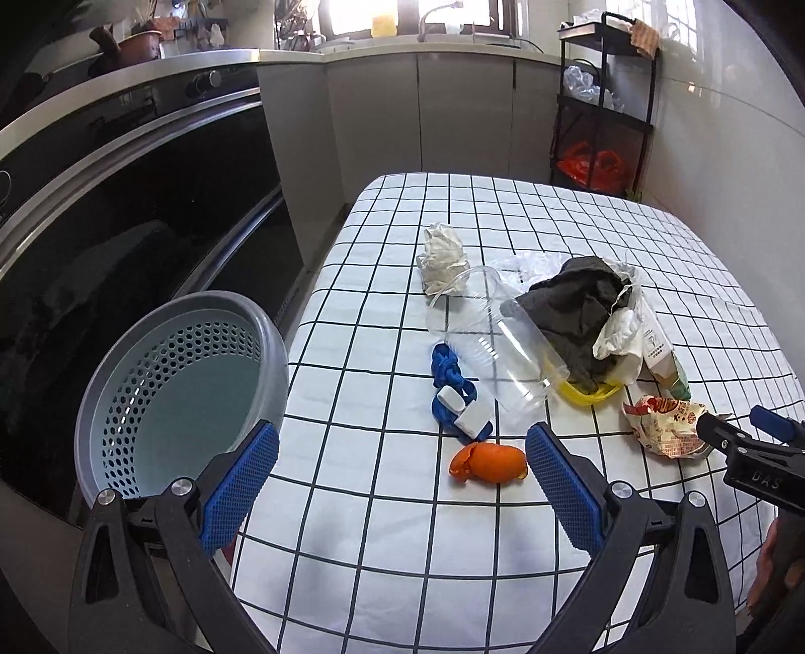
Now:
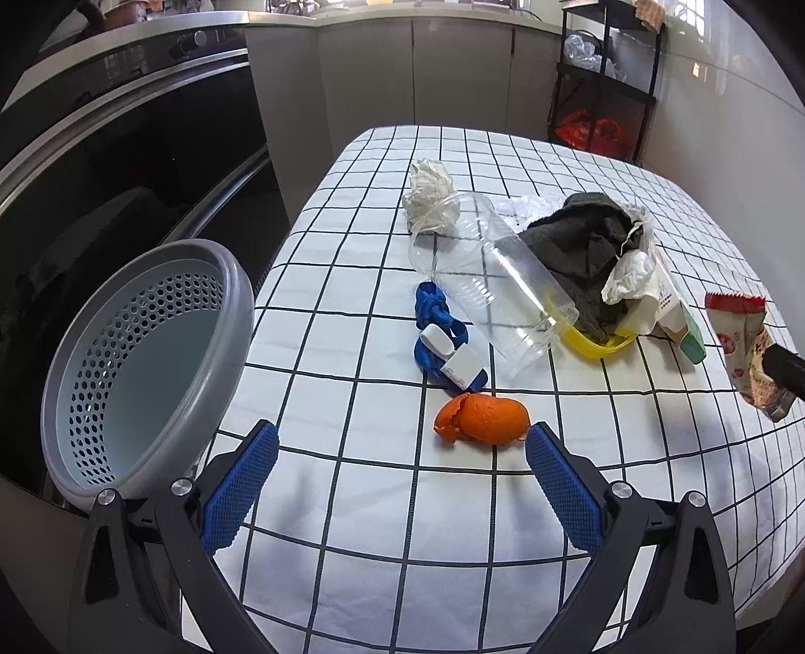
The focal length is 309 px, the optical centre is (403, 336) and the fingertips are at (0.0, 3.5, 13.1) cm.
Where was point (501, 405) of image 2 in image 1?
[504, 451]
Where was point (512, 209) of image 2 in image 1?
[516, 265]
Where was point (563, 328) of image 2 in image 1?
[558, 382]
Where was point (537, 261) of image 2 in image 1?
[536, 327]
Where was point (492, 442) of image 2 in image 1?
[496, 481]
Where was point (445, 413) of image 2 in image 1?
[458, 459]
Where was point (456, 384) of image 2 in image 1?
[467, 434]
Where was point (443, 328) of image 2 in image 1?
[456, 388]
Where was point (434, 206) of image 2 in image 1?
[446, 270]
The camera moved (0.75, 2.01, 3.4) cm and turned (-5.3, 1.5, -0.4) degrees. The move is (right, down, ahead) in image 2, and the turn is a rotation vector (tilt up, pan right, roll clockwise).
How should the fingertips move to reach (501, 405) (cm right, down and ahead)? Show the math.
Same point in image 1: (504, 451)
Lens distortion: too large to triangulate
Depth ≈ 13.6 cm
Right of the camera ≈ 4.6 cm
Down from the camera ≈ 3.2 cm
Offset = (right, down, depth) - fingertips = (4.6, 3.2, 13.6) - (0.0, 3.5, 13.1) = (4.6, -0.3, 0.5) cm
Would closing now pinch that exact spot? maybe
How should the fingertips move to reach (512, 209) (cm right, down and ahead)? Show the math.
Same point in image 1: (516, 265)
Lens distortion: too large to triangulate
Depth ≈ 28.0 cm
Right of the camera ≈ 11.1 cm
Down from the camera ≈ -12.9 cm
Offset = (right, down, depth) - fingertips = (11.1, -12.9, 28.0) - (0.0, 3.5, 13.1) = (11.1, -16.4, 14.9) cm
Would closing now pinch that exact spot? no
